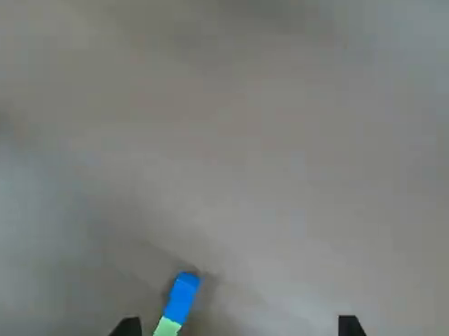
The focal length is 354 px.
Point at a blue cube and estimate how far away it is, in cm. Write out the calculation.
Position in the image: (186, 294)
Opposite edges: (173, 319), (190, 273)
Size in pixels = √((190 − 173)² + (319 − 273)²) = 49 px
Physical size ≈ 4.2 cm
Distance = focal length × physical size ÷ size in pixels = 354 × 4.2 ÷ 49 = 30.3 cm
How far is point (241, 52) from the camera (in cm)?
28.4
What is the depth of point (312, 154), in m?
0.302
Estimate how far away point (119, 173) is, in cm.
30.5
